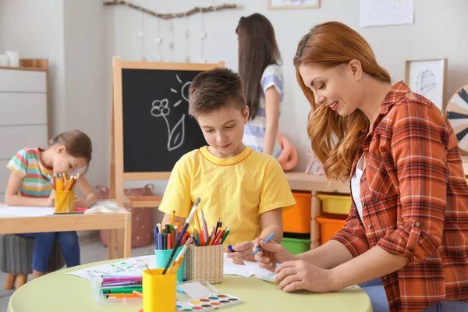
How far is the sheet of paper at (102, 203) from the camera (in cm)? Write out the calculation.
Edge pixels: (91, 206), (118, 207)
Actual size parallel to the image plane ≈ 12.4 cm
Size in pixels = √((118 − 91)² + (207 − 206)²) = 27 px
Focal length ≈ 560 px
Distance from the camera = focal length × actual size / size in pixels = 560 × 12.4 / 27 = 257.2 cm
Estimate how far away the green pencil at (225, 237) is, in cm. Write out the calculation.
Edge pixels: (229, 229), (220, 244)
Actual size parallel to the image plane ≈ 3.8 cm
Size in pixels = √((229 − 220)² + (244 − 229)²) = 17 px
Distance from the camera = focal length × actual size / size in pixels = 560 × 3.8 / 17 = 125.2 cm
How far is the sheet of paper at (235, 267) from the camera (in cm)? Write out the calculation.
Edge pixels: (223, 273), (252, 273)
Actual size parallel to the image plane ≈ 6.7 cm
Size in pixels = 252 − 223 = 29 px
Distance from the camera = focal length × actual size / size in pixels = 560 × 6.7 / 29 = 129.4 cm
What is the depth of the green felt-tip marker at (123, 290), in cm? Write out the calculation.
Edge pixels: (100, 291), (142, 288)
Actual size parallel to the image plane ≈ 8.2 cm
Size in pixels = √((142 − 100)² + (291 − 288)²) = 42 px
Distance from the camera = focal length × actual size / size in pixels = 560 × 8.2 / 42 = 109.3 cm
